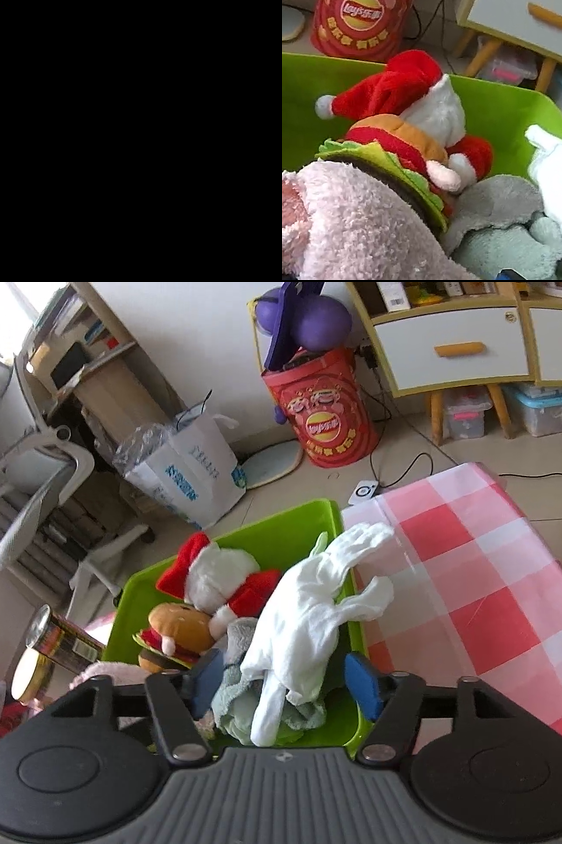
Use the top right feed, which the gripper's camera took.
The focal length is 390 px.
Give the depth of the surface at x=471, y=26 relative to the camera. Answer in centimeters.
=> 90.3 cm
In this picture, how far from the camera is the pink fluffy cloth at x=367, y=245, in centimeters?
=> 12.6 cm
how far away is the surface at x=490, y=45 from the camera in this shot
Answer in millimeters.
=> 971 mm
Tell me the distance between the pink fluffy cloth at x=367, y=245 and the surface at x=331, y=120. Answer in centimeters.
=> 17.0 cm
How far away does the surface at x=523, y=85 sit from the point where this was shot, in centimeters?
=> 111.8 cm
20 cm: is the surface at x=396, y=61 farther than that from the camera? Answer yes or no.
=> yes
